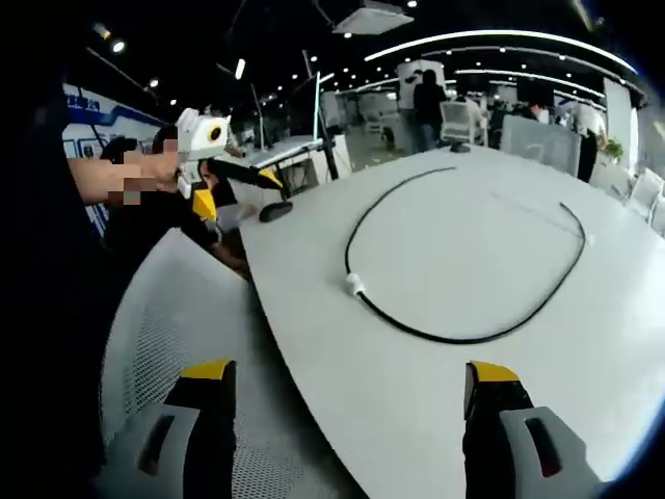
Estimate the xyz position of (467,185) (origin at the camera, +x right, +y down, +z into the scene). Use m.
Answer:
(0.330, -0.193, 0.492)

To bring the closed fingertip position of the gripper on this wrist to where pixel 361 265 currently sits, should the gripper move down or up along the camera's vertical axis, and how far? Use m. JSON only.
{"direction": "up", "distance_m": 0.051}

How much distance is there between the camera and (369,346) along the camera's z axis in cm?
23.0

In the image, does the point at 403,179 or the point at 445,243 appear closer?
the point at 445,243

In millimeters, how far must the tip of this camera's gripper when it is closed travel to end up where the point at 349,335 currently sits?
125

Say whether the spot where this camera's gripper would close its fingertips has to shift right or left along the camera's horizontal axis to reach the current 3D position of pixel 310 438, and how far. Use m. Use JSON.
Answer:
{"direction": "left", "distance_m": 0.036}

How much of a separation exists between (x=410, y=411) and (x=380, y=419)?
0.095 ft

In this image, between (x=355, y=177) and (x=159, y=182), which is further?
(x=355, y=177)

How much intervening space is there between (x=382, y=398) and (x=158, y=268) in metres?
0.336

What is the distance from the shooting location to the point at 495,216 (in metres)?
0.361

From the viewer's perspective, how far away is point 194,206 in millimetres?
216

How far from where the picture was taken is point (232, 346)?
26.6 centimetres

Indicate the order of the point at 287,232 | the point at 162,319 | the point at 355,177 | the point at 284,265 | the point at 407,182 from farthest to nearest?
the point at 355,177
the point at 407,182
the point at 287,232
the point at 284,265
the point at 162,319

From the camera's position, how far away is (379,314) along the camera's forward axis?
256 mm

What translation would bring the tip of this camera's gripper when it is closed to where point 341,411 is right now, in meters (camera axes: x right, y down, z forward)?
(-0.005, 0.086, 0.051)

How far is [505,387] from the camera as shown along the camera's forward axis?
0.062m

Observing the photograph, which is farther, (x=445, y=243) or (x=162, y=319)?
(x=445, y=243)

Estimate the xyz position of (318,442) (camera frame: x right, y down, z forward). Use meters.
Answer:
(-0.023, 0.178, 0.158)

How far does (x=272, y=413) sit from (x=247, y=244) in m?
0.391

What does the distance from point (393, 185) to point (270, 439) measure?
600mm

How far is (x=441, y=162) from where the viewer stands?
0.674 m

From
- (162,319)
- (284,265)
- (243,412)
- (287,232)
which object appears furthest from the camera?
(287,232)

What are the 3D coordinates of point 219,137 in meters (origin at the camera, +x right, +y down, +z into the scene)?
(-0.187, -0.185, 0.262)

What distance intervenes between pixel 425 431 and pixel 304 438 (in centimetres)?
11.6

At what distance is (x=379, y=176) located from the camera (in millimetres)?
652

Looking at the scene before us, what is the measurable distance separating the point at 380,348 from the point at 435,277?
0.130m

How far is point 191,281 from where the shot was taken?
0.291m
